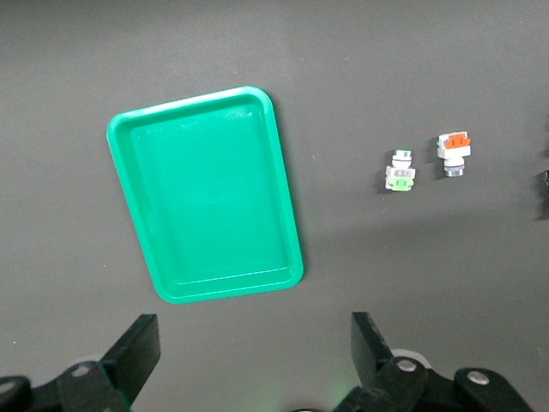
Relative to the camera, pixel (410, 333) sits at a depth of 23.9 in.
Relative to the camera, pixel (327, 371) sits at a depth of 25.3 in.
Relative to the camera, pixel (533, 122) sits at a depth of 19.5 in.
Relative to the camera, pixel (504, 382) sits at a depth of 3.8 in.
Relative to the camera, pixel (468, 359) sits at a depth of 24.2 in.
